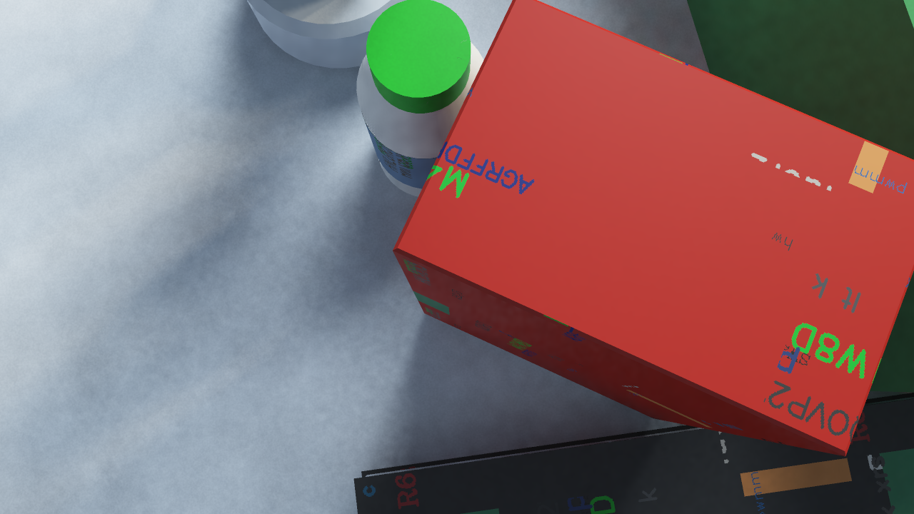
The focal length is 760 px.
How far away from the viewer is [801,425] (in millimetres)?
147

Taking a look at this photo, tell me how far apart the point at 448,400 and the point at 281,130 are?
12.8cm

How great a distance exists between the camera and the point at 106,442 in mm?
291

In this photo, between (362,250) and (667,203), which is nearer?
(667,203)

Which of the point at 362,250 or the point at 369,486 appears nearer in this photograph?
the point at 369,486

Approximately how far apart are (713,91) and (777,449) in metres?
0.162

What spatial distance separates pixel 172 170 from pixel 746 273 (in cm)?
23.6

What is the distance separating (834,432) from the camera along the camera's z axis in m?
0.147

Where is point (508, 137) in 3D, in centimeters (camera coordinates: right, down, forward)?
(1.0, -2.5, 15.6)

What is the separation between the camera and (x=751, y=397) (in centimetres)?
14.8

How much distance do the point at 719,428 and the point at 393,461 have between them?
0.129 metres

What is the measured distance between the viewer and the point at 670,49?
0.316 metres

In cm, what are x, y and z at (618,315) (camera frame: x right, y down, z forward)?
(3.2, 1.2, 15.0)

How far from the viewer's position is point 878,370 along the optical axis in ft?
0.796

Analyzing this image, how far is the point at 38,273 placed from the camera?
0.301 metres

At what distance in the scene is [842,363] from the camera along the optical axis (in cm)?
14.9

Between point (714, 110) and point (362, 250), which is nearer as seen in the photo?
point (714, 110)
